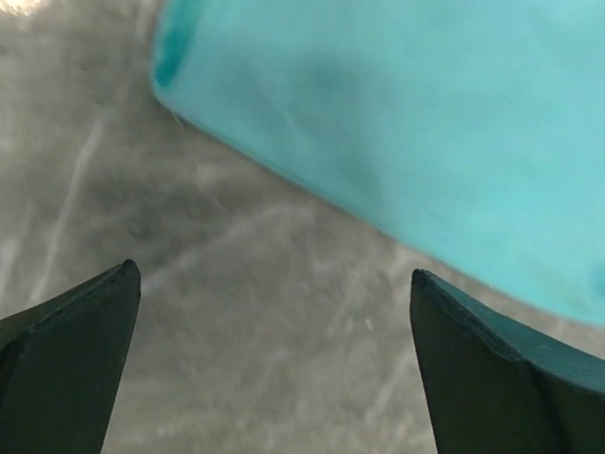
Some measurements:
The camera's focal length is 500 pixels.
| farther one between the point at (450, 326) and the point at (219, 364) | the point at (219, 364) |
| the point at (171, 163) depth from viewpoint | 7in |
| range to the point at (488, 416) | 4in |
| lens-to-point at (600, 191) distance | 11in |
| distance from camera to the point at (274, 199) | 8in |
| the point at (454, 54) observed depth | 9in |
